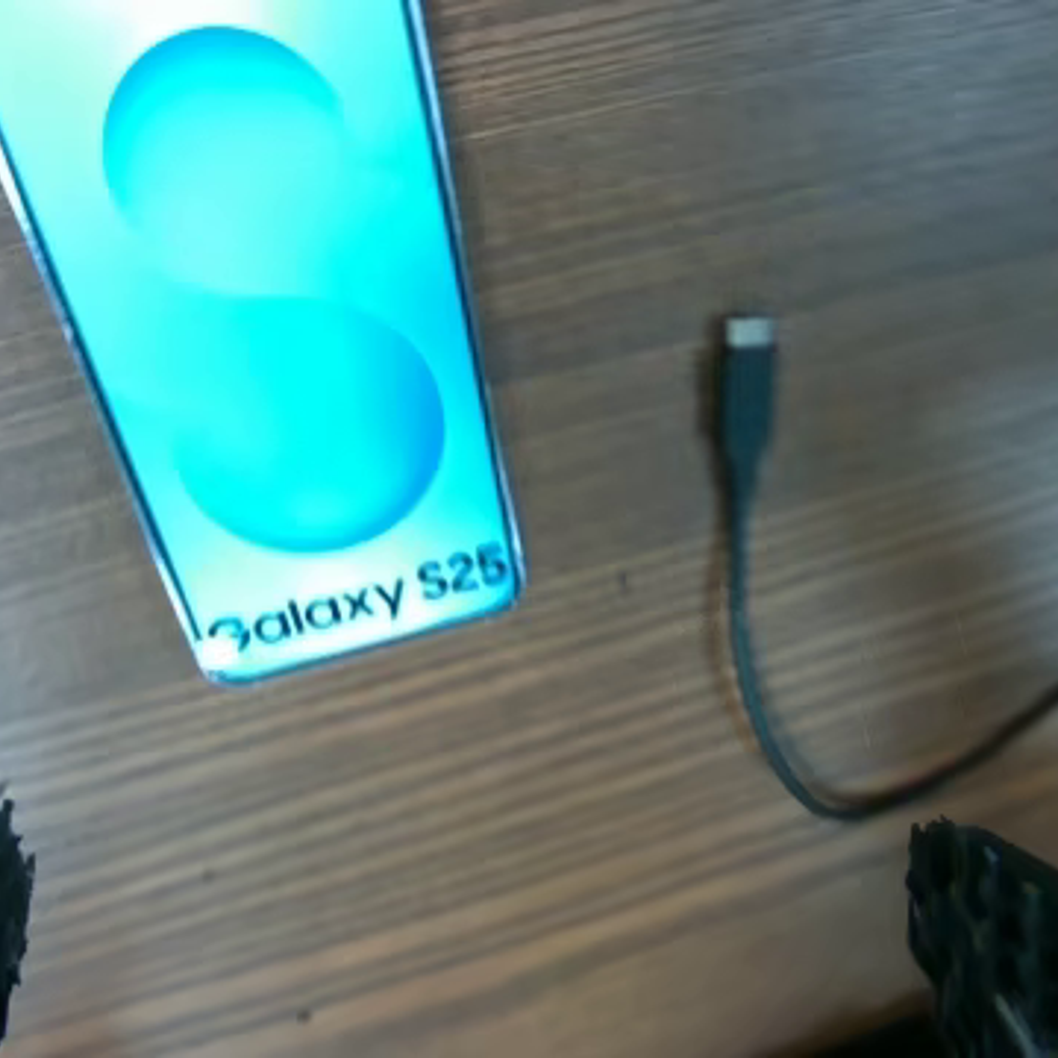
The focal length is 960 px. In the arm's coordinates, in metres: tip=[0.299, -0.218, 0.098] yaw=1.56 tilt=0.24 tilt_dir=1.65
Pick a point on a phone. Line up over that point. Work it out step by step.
Phone: pixel (213, 133)
Going straight down, the gripper lands at: (359, 489)
Offset right in the picture ≈ -0.021 m
Offset up in the picture ≈ 0.065 m
Picture right, in the arm's axes = (cos(yaw), sin(yaw)) = (cos(1.56), sin(1.56)) = (0.011, 1.000)
Picture up, in the arm's axes = (-sin(yaw), cos(yaw)) = (-1.000, 0.011)
Move = offset right * picture right + offset up * picture up = -0.021 * (0.011, 1.000) + 0.065 * (-1.000, 0.011) = (-0.065, -0.020) m
New position = tip + move = (0.299, -0.218) + (-0.065, -0.020) = (0.234, -0.238) m
Length of the move = sqrt((-0.065)^2 + (-0.020)^2) = 0.068 m
Lined up before the move (within 0.02 m)? 0.068 >= 0.02, so no
